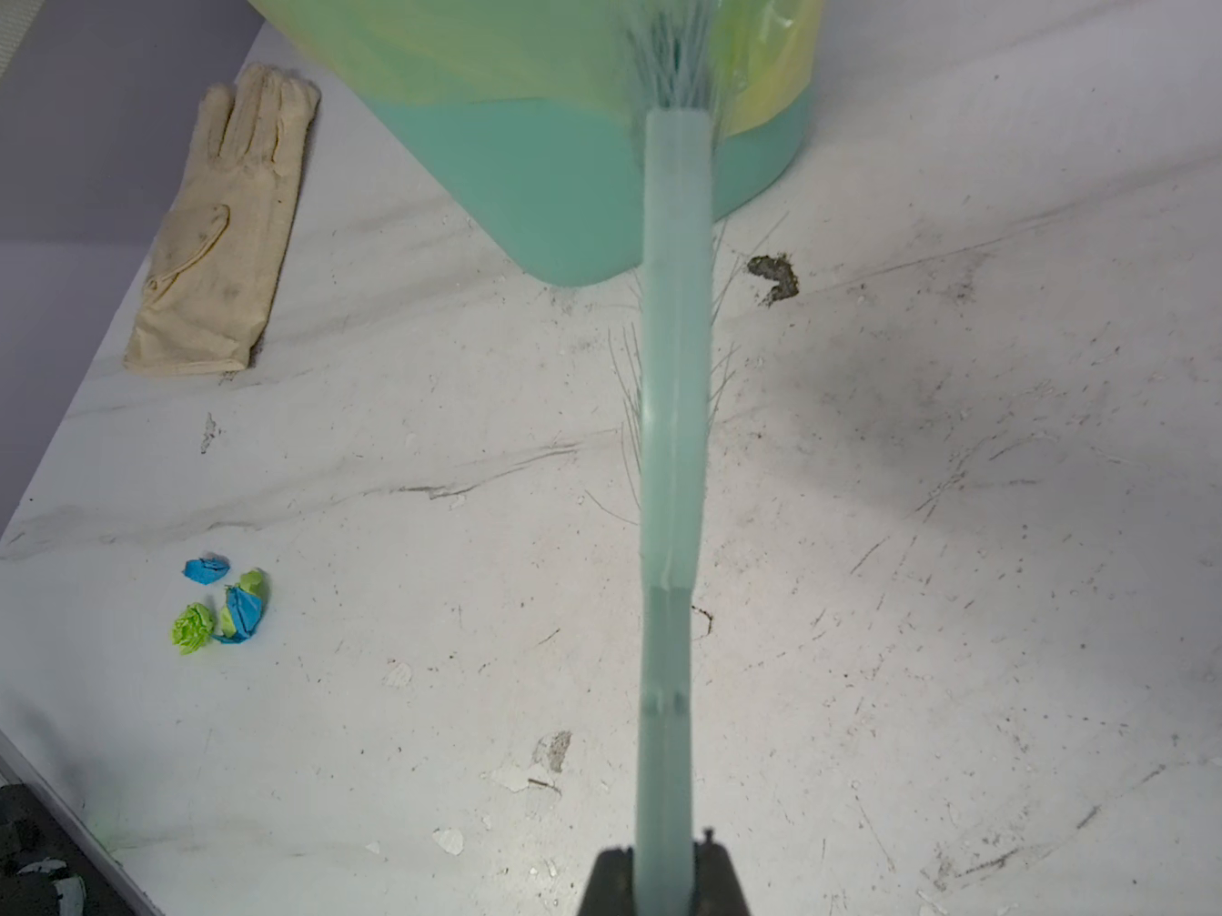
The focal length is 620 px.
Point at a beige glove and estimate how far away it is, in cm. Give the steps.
Location: (227, 225)
Edges: (186, 374), (266, 67)
Span in pixels = sqrt((266 - 186)^2 + (374 - 67)^2) = 317 px
True span: about 24.4 cm
Depth = focal length * true span / span in pixels = 620 * 24.4 / 317 = 47.7 cm
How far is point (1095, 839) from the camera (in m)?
0.220
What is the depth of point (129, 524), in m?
0.437
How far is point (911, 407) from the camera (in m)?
0.276
